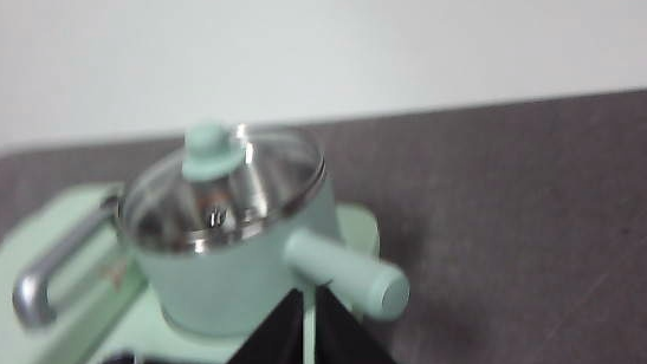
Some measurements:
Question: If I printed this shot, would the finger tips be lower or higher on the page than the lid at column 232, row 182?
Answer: The finger tips are lower in the shot.

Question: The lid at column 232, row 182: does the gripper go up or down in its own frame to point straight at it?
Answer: Move down.

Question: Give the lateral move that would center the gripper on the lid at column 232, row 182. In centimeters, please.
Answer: Estimate: 5.2cm left.

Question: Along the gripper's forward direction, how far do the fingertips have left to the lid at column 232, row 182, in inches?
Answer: 9.4in from the fingertips.

